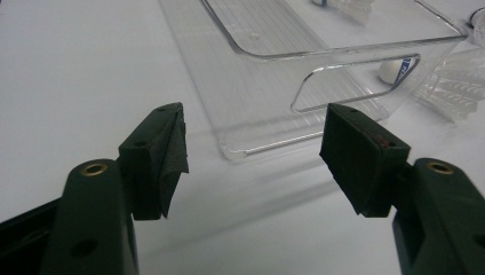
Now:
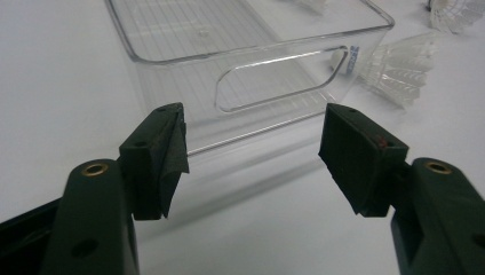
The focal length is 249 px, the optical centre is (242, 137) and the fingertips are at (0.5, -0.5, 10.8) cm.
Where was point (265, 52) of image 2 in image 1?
[349, 54]
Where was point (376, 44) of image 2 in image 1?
[446, 54]
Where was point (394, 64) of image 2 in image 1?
[450, 77]
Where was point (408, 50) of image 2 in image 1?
[467, 64]
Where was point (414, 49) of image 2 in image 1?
[474, 63]
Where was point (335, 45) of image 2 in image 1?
[411, 52]
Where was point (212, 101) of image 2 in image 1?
[291, 100]
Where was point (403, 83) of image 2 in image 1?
[459, 96]
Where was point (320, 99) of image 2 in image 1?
[372, 107]
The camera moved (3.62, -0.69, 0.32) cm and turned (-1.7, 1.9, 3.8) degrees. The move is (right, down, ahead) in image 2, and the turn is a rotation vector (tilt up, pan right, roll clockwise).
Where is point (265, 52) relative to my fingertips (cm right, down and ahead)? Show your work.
In image 1: (349, 54)
Lens distortion: small
Corrected for the turn = (349, 54) rotated by (1.7, -1.9, -3.8) degrees = (335, 40)
Disparity in x = 335 - 265 = 70 px
Pixels from centre = 335 - 242 = 93 px
Depth = (focal length · move right - pixels from centre · move ahead) / disparity = (249 · 3.62 - 93 · 0.32) / 70 = (901.38 - 29.76) / 70 = 871.62 / 70 = 12.5 cm
Right of the camera = (x - centre x) · depth / focal length = (265 - 242) · 12.5 / 249 = 1.2 cm
Down from the camera = (y - centre y) · depth / focal length = (52 - 137) · 12.5 / 249 = -4.3 cm
From the fingertips = (right, down, depth) - fingertips = (1.2, -4.3, 12.5) - (0.5, -0.5, 10.8) = (0.7, -3.8, 1.7) cm
Is that point where the fingertips would close? no
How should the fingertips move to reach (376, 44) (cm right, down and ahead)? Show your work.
In image 1: (446, 54)
Lens distortion: small
Corrected for the turn = (446, 54) rotated by (1.7, -1.9, -3.8) degrees = (429, 35)
Disparity in x = 429 - 376 = 53 px
Pixels from centre = 429 - 242 = 187 px
Depth = (focal length · move right - pixels from centre · move ahead) / disparity = (249 · 3.62 - 187 · 0.32) / 53 = (901.38 - 59.84) / 53 = 841.54 / 53 = 15.9 cm
Right of the camera = (x - centre x) · depth / focal length = (376 - 242) · 15.9 / 249 = 8.6 cm
Down from the camera = (y - centre y) · depth / focal length = (44 - 137) · 15.9 / 249 = -5.9 cm
From the fingertips = (right, down, depth) - fingertips = (8.6, -5.9, 15.9) - (0.5, -0.5, 10.8) = (8.1, -5.4, 5.1) cm
Is that point where the fingertips would close? no
